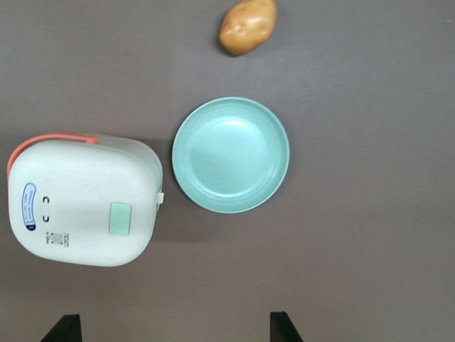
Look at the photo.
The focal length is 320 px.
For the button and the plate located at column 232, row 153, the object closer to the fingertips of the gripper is the button.
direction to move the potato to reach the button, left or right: left
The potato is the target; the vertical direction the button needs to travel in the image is up.
